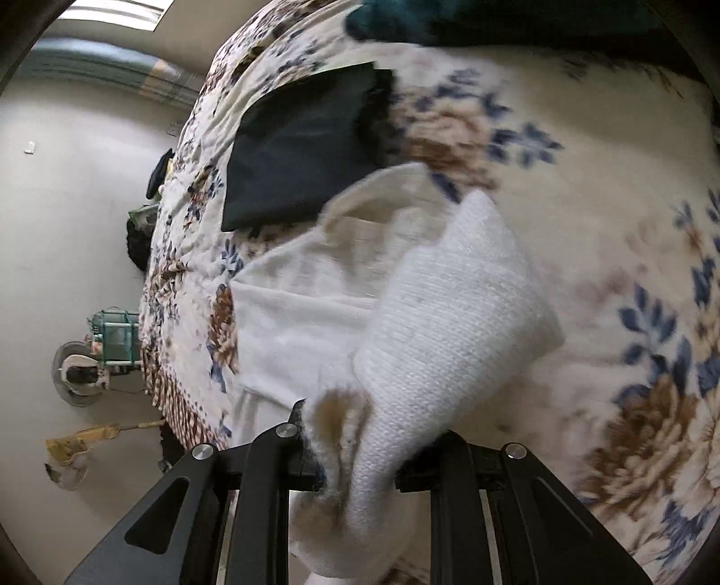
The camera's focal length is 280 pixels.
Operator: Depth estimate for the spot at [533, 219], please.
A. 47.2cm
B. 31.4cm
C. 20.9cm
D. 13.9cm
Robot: C
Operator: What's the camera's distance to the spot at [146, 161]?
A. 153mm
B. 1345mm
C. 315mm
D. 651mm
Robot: B
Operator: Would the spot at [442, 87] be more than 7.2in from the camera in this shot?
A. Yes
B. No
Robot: A
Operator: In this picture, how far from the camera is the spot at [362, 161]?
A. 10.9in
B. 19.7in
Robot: A
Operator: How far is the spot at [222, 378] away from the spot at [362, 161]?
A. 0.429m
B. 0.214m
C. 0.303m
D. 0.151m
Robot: A
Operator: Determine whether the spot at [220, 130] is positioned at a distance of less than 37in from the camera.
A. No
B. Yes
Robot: B
